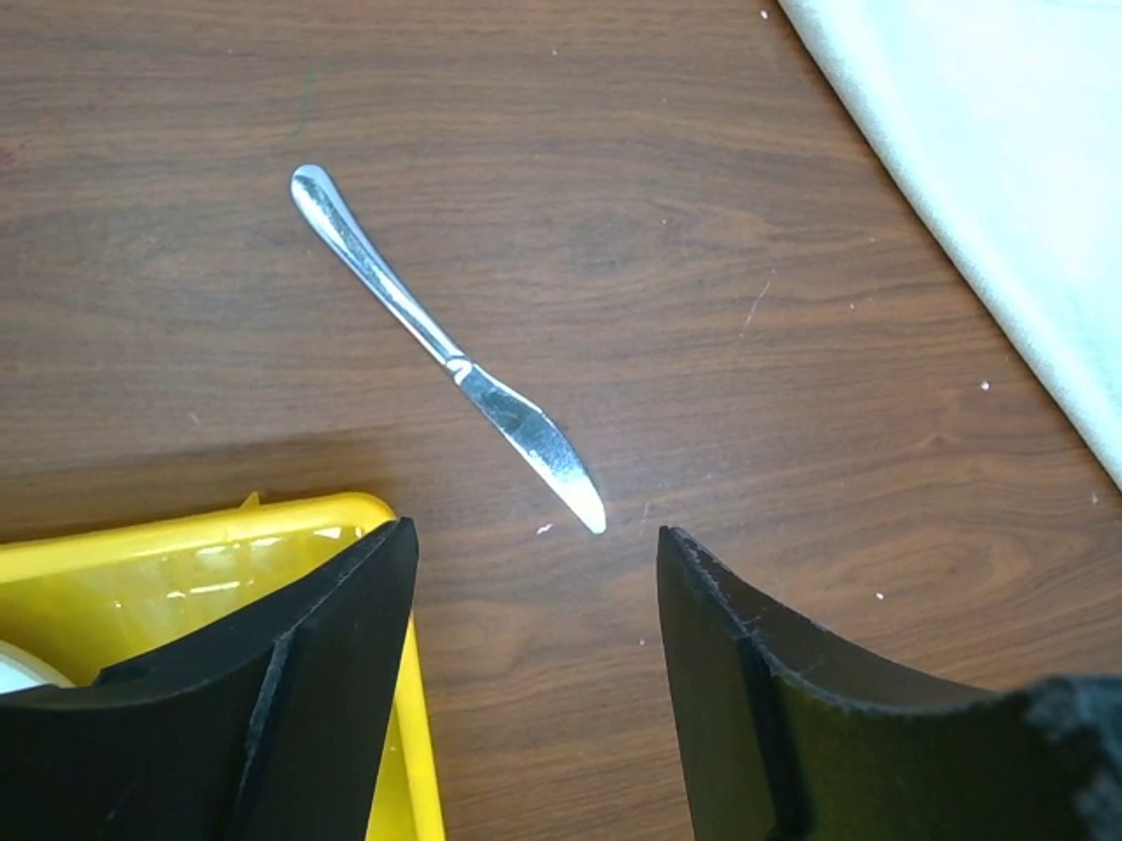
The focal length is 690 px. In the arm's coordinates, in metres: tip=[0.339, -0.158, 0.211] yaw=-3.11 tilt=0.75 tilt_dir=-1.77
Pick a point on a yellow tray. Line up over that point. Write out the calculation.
Yellow tray: at (123, 591)
Where the gripper would land: (467, 429)
Gap right in the picture ≈ -0.158 m
Gap up in the picture ≈ -0.071 m
Picture right, in the arm's axes = (cos(yaw), sin(yaw)) = (cos(-3.11), sin(-3.11)) = (-1.000, -0.032)
Picture up, in the arm's axes = (-sin(yaw), cos(yaw)) = (0.032, -1.000)
Move = gap right × picture right + gap up × picture up = -0.158 × (-1.000, -0.032) + (-0.071) × (0.032, -1.000) = (0.156, 0.076) m
Target = tip + move = (0.339, -0.158) + (0.156, 0.076) = (0.495, -0.082) m
Distance to move = √(0.156² + 0.076²) = 0.174 m
Lined up before moving (within 0.02 m)? 0.174 ≥ 0.02, so no
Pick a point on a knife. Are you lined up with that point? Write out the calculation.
Knife: at (523, 424)
Where the gripper would land: (467, 429)
Gap right in the picture ≈ 0.028 m
Gap up in the picture ≈ 0.001 m
Picture right, in the arm's axes = (cos(yaw), sin(yaw)) = (cos(-3.11), sin(-3.11)) = (-1.000, -0.032)
Picture up, in the arm's axes = (-sin(yaw), cos(yaw)) = (0.032, -1.000)
Move = gap right × picture right + gap up × picture up = 0.028 × (-1.000, -0.032) + 0.001 × (0.032, -1.000) = (-0.028, -0.002) m
Target = tip + move = (0.339, -0.158) + (-0.028, -0.002) = (0.311, -0.160) m
Distance to move = √((-0.028)² + (-0.002)²) = 0.028 m
Lined up (within 0.02 m)? 0.028 ≥ 0.02, so no
